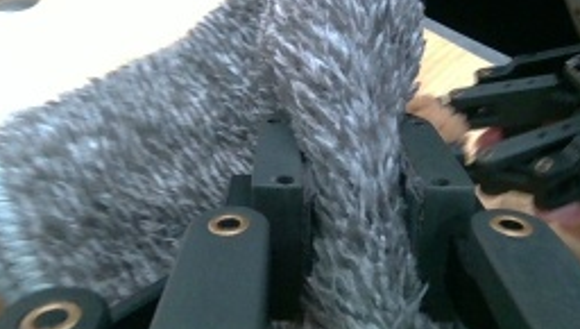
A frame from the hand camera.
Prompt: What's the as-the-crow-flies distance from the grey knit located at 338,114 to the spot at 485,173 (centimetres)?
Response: 12.1 centimetres

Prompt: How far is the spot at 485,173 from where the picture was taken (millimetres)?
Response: 191 millimetres

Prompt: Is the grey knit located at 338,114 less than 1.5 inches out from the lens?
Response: no

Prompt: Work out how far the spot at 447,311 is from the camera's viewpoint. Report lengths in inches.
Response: 3.3 inches

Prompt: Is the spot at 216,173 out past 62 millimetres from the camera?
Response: yes

